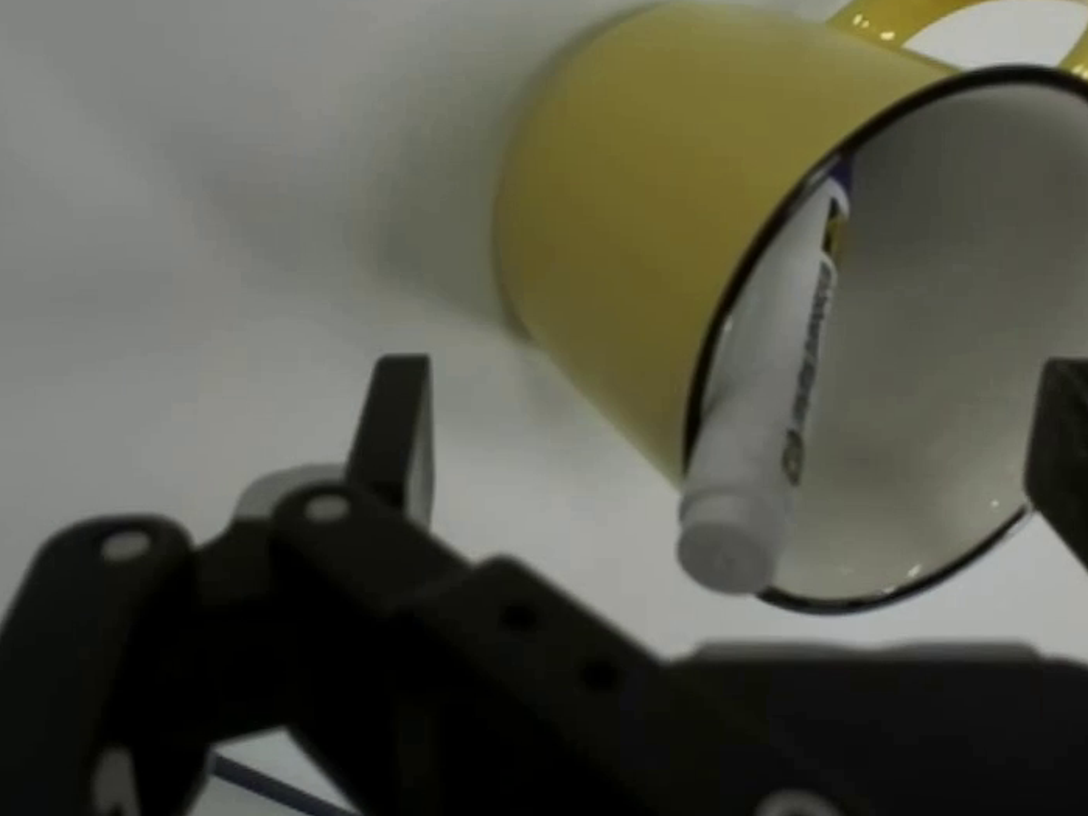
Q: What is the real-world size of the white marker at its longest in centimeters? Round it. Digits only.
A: 5
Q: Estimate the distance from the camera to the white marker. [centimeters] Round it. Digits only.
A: 16
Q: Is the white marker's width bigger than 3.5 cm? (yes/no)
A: No.
